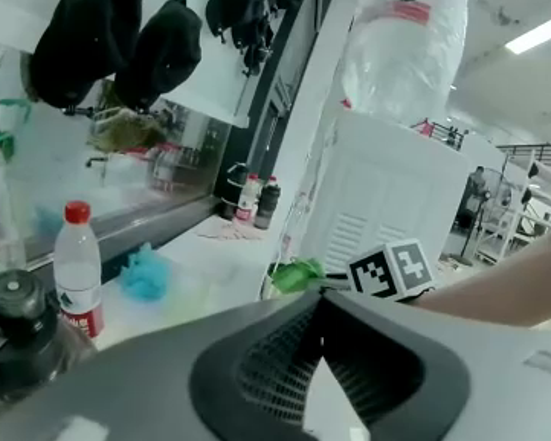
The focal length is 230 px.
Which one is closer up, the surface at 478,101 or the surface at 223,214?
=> The surface at 223,214.
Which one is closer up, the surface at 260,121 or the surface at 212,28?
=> The surface at 212,28.
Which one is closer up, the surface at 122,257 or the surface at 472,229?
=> The surface at 122,257.
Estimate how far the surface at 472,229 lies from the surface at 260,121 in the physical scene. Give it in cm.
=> 376.9 centimetres.
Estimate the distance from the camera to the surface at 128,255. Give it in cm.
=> 50.4 centimetres.
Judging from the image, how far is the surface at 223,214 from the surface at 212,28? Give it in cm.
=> 68.7 centimetres.
